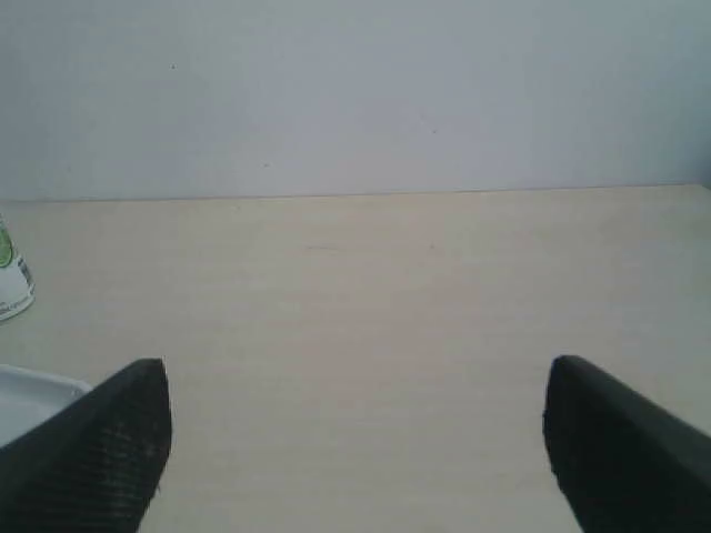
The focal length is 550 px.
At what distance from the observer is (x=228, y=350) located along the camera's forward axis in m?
0.445

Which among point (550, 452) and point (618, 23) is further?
point (618, 23)

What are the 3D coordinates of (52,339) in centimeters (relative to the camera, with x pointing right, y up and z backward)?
(-25.2, -8.0, -46.3)

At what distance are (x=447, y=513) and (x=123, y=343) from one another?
0.949ft

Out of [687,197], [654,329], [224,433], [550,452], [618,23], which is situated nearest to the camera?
[550,452]

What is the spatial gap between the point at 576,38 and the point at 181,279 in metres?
0.495

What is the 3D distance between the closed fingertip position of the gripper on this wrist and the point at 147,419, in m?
0.045

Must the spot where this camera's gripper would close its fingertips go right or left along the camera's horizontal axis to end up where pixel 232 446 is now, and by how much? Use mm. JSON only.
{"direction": "left", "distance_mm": 81}

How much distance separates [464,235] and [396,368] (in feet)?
0.758

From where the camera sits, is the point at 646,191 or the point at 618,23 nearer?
the point at 618,23

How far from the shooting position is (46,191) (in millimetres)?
714

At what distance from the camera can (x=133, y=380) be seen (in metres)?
0.101

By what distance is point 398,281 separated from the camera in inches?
20.79

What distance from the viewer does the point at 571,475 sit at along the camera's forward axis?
97mm

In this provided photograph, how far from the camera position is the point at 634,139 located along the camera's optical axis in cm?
67.5

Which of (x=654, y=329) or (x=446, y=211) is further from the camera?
(x=446, y=211)

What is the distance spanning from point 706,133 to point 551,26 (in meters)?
0.246

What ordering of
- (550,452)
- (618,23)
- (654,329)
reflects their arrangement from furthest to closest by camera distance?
1. (618,23)
2. (654,329)
3. (550,452)

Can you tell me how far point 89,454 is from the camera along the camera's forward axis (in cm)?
8.1

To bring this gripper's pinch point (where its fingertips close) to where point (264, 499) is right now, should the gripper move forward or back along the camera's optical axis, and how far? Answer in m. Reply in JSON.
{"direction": "forward", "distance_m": 0.206}

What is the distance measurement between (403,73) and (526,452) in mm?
435

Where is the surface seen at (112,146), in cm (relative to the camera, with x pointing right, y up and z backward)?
(-29.7, 12.1, -68.0)

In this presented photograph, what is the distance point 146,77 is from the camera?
63.3 centimetres

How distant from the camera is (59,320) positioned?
1.597ft

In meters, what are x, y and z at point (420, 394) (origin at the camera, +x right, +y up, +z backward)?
(0.048, -0.109, -0.396)

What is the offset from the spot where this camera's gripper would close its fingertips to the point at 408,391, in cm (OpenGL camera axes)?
(3.8, -7.4, -28.0)

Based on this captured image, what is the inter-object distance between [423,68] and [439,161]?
0.390 feet
